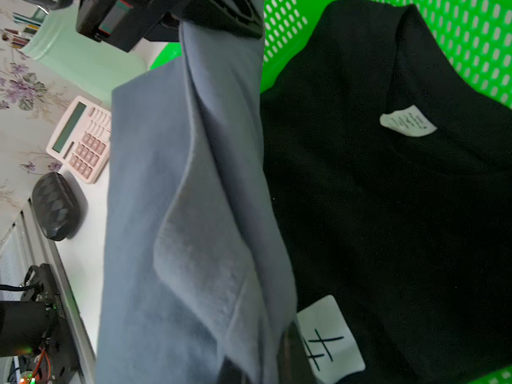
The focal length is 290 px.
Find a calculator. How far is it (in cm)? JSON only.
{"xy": [78, 147], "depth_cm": 51.4}
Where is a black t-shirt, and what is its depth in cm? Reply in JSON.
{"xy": [473, 236], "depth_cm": 17.7}
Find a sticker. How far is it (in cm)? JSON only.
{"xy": [331, 349], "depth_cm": 19.1}
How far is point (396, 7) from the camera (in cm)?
23.3
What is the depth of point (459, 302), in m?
0.17
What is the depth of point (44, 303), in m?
0.40
